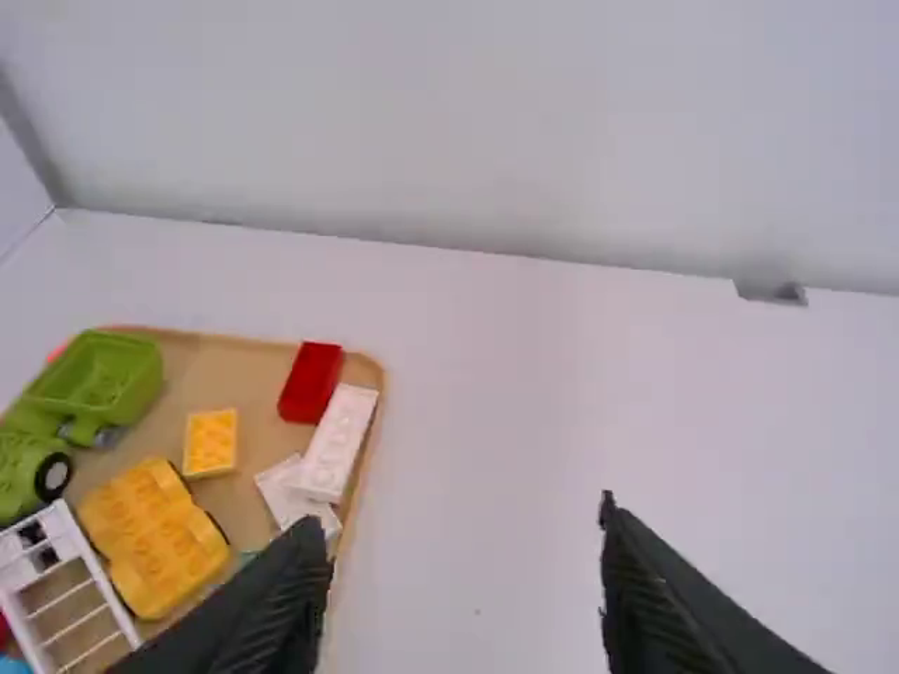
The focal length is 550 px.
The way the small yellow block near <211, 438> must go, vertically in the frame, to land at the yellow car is down.
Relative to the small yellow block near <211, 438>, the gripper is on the right.
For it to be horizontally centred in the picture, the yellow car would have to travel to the right.
